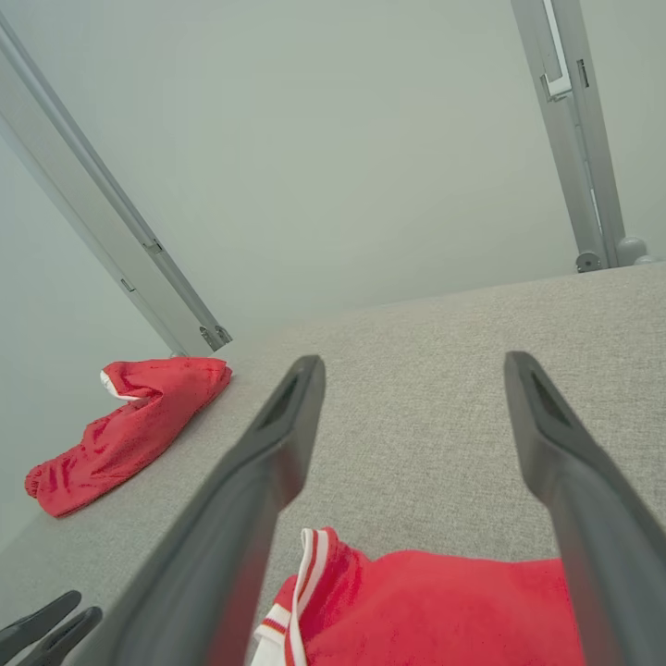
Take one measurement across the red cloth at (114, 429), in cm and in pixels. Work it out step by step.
True size ≈ 21.3 cm
Edges: (41, 505), (185, 357)
Size in pixels = √((185 − 41)² + (505 − 357)²) = 206 px
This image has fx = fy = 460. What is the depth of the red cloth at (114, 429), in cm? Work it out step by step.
Depth = focal length × true size ÷ size in pixels = 460 × 21.3 ÷ 206 = 47.6 cm
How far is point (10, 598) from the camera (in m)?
0.39
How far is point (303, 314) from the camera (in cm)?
107.1
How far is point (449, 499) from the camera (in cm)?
25.9
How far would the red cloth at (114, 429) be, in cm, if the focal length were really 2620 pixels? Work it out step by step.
Depth = focal length × true size ÷ size in pixels = 2620 × 21.3 ÷ 206 = 270.9 cm
